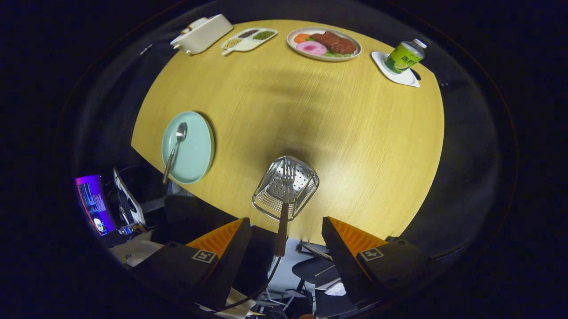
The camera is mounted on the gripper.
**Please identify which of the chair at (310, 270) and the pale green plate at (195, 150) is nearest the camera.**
The pale green plate.

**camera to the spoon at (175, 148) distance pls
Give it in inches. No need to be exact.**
Approximately 13 inches.

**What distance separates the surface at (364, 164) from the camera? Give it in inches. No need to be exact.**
Approximately 11 inches.

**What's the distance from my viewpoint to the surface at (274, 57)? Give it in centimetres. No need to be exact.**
Approximately 28 centimetres.

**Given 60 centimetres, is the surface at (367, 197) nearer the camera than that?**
Yes.

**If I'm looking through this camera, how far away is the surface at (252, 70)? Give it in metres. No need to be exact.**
Approximately 0.29 metres.

